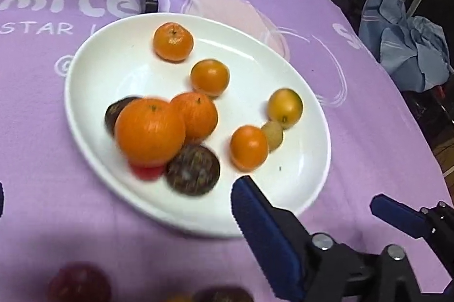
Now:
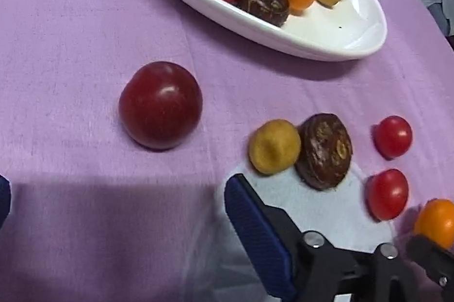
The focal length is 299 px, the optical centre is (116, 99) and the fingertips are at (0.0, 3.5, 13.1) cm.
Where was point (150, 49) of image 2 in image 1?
[80, 228]
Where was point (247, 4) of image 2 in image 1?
[173, 182]
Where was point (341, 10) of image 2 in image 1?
[285, 146]
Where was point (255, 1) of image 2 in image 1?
[182, 177]
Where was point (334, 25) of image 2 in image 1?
[275, 167]
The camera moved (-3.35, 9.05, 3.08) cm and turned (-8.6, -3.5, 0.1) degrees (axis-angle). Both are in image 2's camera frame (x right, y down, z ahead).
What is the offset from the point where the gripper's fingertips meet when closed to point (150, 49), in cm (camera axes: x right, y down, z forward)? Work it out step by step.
Same point in image 1: (80, 228)
Lens distortion: too large to triangulate
Depth ≈ 17.5 cm
Right of the camera = (x - centre x) * depth / focal length = (150 - 116) * 17.5 / 299 = 2.0 cm
Down from the camera = (y - centre y) * depth / focal length = (49 - 99) * 17.5 / 299 = -2.9 cm
Offset = (right, down, depth) - fingertips = (2.0, -2.9, 17.5) - (0.0, 3.5, 13.1) = (2.0, -6.4, 4.4) cm
Between the fingers? no
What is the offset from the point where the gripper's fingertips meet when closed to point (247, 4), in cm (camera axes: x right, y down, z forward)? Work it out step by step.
Same point in image 1: (173, 182)
Lens distortion: too large to triangulate
Depth ≈ 17.8 cm
Right of the camera ≈ 8.7 cm
Down from the camera ≈ -6.3 cm
Offset = (right, down, depth) - fingertips = (8.7, -6.3, 17.8) - (0.0, 3.5, 13.1) = (8.7, -9.8, 4.7) cm
Between the fingers? no
